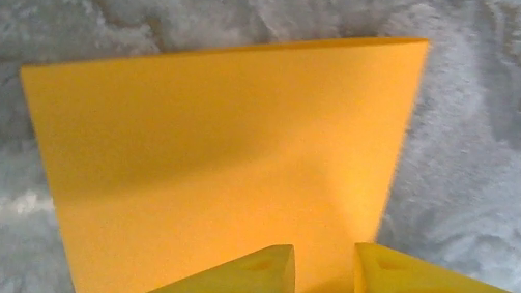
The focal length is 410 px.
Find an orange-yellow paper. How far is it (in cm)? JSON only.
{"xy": [191, 162], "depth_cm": 9.7}
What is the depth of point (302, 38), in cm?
10.3
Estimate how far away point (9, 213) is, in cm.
8.3
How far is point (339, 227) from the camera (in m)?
0.142
